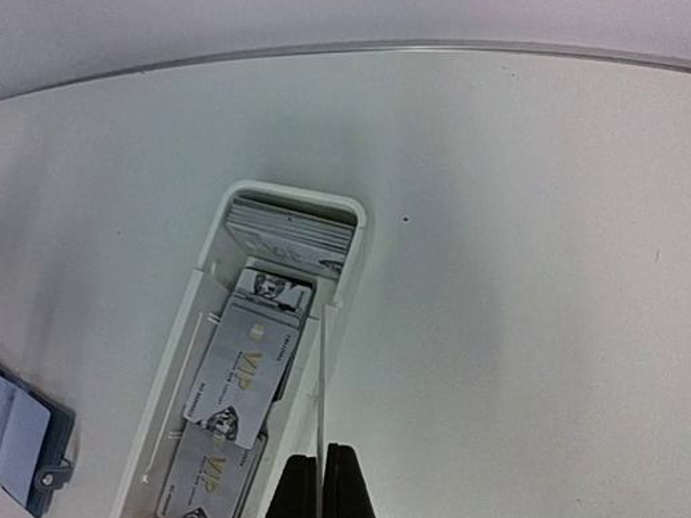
Operator: Give me the depth of the spot at (593,403).
Robot: 27.5 cm
Operator: How far is the spot at (117,39) beyond the spot at (27,469) as seen from the camera?
Robot: 13.2 cm
Operator: Estimate the distance between the camera and the spot at (504,369).
Robot: 29.3 cm
Operator: How far does the camera sit from the spot at (589,84)?
Robot: 35.9 cm
Operator: what depth is the spot at (259,360) at
Robot: 29.1 cm
Operator: Calculate the distance from the spot at (589,84) to the spot at (27,469).
Robot: 60.2 cm
Operator: please estimate depth for the spot at (483,384)
Robot: 29.2 cm
